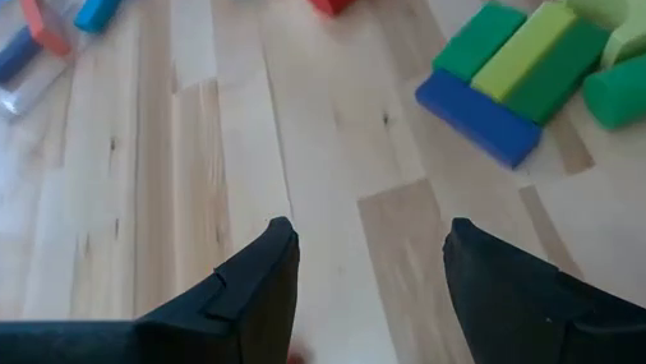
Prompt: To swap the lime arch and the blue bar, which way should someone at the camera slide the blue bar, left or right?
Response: right

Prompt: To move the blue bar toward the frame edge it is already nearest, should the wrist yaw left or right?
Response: left

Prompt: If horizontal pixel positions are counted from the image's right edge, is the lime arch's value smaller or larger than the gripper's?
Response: smaller

